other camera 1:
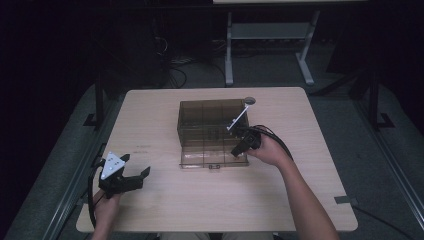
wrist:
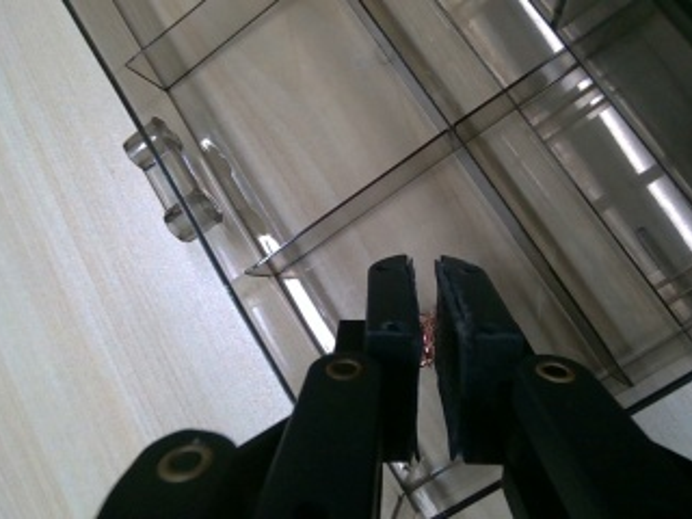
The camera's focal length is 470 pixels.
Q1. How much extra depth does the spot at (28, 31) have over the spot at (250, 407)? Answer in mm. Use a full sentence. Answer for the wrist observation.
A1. The range offset of the spot at (28, 31) beyond the spot at (250, 407) is 30mm.

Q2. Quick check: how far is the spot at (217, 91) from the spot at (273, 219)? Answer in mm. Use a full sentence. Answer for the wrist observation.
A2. The direct distance between the spot at (217, 91) and the spot at (273, 219) works out to 46mm.

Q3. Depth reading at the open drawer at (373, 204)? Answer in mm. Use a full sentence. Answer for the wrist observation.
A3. Along the camera's viewing axis, the open drawer at (373, 204) is 136mm out.

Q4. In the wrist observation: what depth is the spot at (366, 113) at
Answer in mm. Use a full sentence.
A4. The z-distance from the camera to the spot at (366, 113) is 138mm.

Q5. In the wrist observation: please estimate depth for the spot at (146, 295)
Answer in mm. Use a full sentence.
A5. From the lens, the spot at (146, 295) is about 152mm away.

